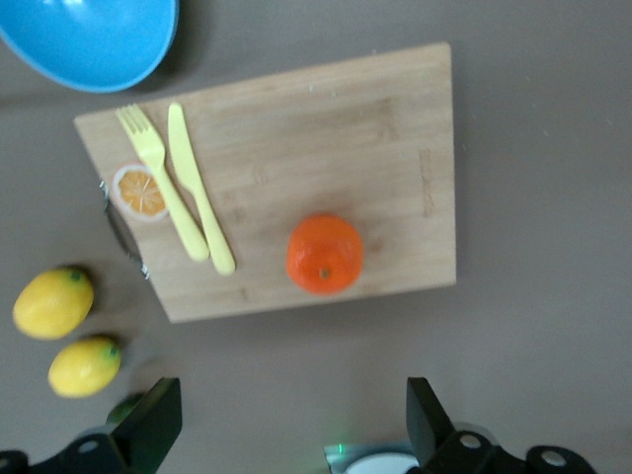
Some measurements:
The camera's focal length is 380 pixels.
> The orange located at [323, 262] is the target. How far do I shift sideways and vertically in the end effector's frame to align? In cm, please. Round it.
1 cm right / 3 cm up
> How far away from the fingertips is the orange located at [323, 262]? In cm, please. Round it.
18 cm
